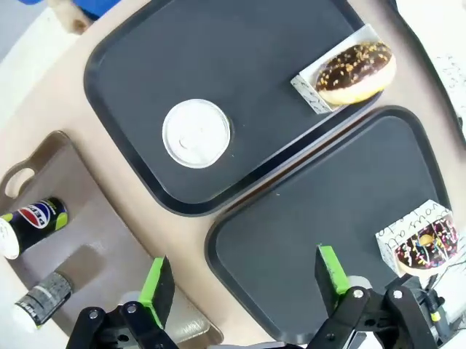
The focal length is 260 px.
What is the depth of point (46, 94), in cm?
30.2
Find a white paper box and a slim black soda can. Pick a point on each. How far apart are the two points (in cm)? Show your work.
White paper box: at (357, 70), depth ≈ 20.6 cm
Slim black soda can: at (197, 132), depth ≈ 19.4 cm
Offset across the image ≈ 15.1 cm
Depth offset = 20.6 - 19.4 = 1.2 cm
Total distance = √(offset across the image² + depth offset²) = √(15.1² + 1.2²) = 15.1 cm
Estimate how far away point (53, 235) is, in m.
0.34
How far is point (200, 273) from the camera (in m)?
0.34
